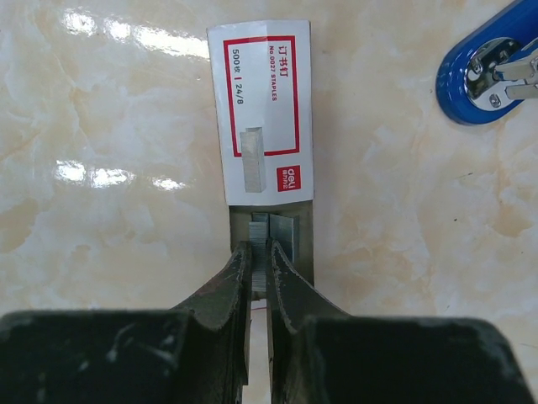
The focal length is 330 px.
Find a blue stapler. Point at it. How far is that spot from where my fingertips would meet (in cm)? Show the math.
Where the fingertips would meet: at (260, 249), depth ≈ 14.9 cm
Blue stapler: at (488, 73), depth ≈ 13.4 cm
Forward = object depth - fingertip depth = 13.4 - 14.9 = -1.5 cm
Right of the fingertips ≈ 9.4 cm
Down from the fingertips ≈ -7.4 cm
Straight-line distance = √(forward² + right² + down²) = √((-1.5)² + 9.4² + (-7.4)²) = 12.1 cm
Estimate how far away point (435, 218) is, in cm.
16.2
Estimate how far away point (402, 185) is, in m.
0.156
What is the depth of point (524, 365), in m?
0.193
